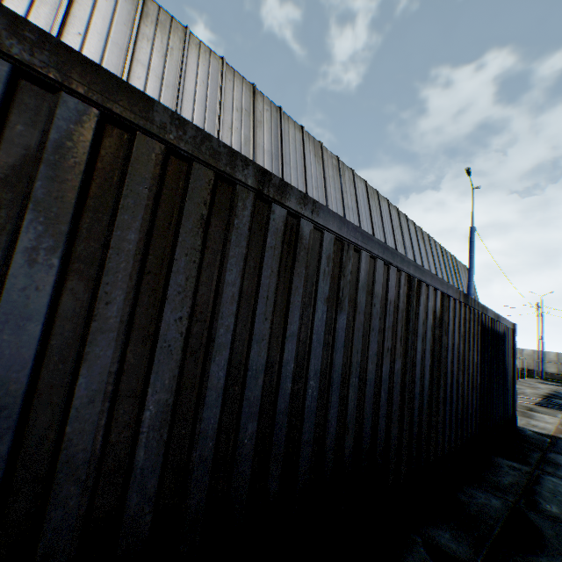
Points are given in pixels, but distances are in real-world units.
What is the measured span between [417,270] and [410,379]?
1375 mm

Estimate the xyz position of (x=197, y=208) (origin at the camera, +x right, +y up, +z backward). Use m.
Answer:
(-0.47, 0.41, -1.58)

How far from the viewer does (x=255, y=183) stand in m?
1.85

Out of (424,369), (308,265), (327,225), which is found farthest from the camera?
(424,369)

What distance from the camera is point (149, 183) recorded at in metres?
1.41

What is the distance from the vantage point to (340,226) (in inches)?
98.1

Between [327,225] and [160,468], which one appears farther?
[327,225]

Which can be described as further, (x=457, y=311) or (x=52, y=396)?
(x=457, y=311)

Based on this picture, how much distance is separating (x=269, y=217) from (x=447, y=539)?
12.6ft

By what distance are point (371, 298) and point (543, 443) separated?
26.0ft

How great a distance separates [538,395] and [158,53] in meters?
25.2

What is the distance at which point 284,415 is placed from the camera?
1985mm

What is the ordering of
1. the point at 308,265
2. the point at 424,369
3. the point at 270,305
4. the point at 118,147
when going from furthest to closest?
the point at 424,369
the point at 308,265
the point at 270,305
the point at 118,147

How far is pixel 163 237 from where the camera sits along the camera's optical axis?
4.82 feet

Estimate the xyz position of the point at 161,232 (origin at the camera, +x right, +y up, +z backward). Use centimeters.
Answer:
(-62, 25, -146)

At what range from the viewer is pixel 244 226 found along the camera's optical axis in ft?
5.90

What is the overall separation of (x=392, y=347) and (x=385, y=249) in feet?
3.60

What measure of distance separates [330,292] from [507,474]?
534 cm

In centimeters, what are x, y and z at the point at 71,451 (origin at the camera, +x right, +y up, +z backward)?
(-87, -71, -117)

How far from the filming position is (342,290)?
2516 mm

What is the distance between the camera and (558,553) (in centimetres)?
300

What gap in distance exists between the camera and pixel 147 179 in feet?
4.60

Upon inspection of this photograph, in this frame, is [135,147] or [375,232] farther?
[375,232]
